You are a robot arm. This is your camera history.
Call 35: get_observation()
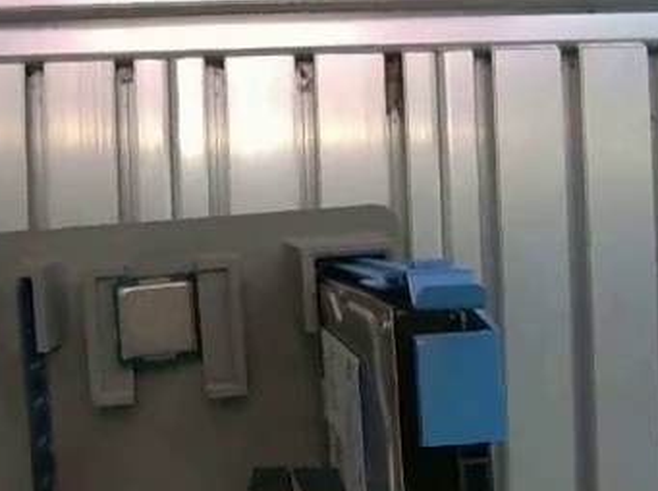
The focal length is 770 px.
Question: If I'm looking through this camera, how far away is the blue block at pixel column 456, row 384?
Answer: 7.3 inches

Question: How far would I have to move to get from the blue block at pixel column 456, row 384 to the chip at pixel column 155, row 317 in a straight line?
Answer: 6.5 inches

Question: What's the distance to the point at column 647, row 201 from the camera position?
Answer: 14.2 inches

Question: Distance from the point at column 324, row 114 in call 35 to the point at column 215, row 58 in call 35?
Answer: 2.2 inches

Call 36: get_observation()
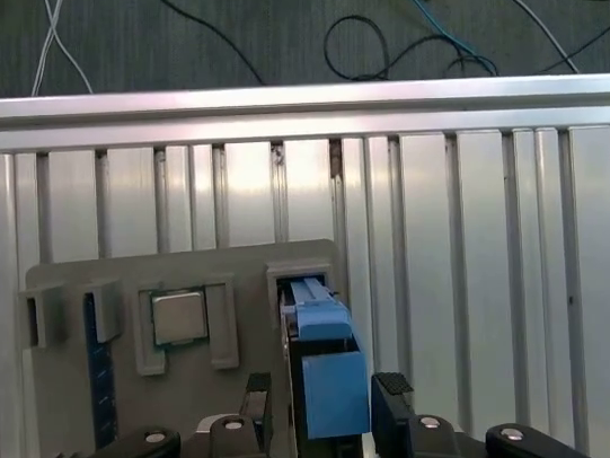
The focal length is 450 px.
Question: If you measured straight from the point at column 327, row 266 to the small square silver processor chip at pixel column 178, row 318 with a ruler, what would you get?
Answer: 3.9 inches

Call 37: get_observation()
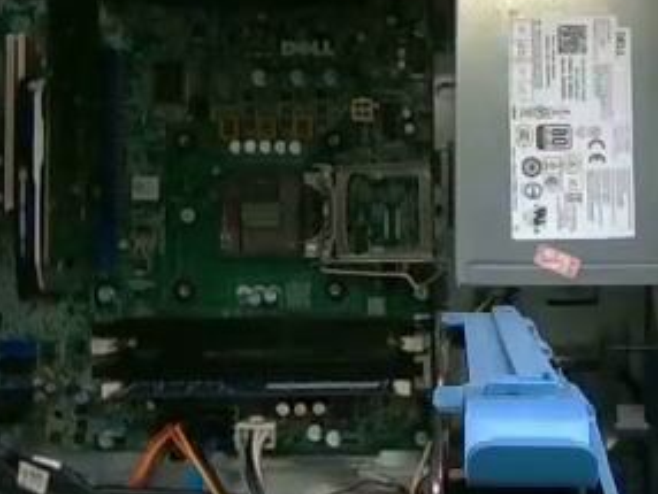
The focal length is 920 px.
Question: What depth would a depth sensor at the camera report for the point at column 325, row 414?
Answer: 18.0 inches

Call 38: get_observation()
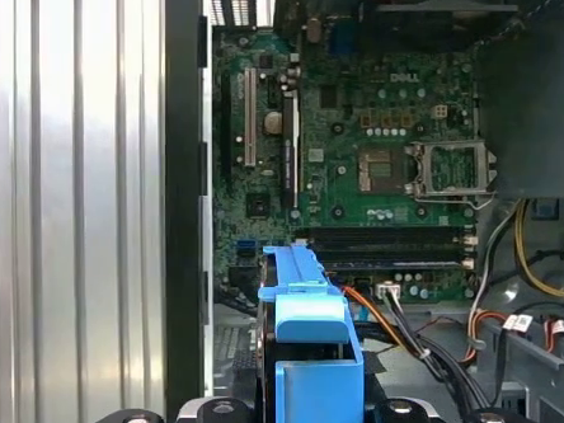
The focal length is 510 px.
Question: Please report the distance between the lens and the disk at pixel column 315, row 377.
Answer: 4.7 inches

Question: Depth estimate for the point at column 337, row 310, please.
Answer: 5.1 inches

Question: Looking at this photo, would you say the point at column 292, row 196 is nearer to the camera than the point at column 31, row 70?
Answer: yep

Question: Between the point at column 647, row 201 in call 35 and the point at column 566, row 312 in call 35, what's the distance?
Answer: 2.5 inches

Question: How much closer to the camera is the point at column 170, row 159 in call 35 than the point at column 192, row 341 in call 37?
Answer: 5.1 inches

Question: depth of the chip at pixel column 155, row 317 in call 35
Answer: 12.4 inches

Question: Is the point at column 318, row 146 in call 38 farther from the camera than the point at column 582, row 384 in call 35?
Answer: yep

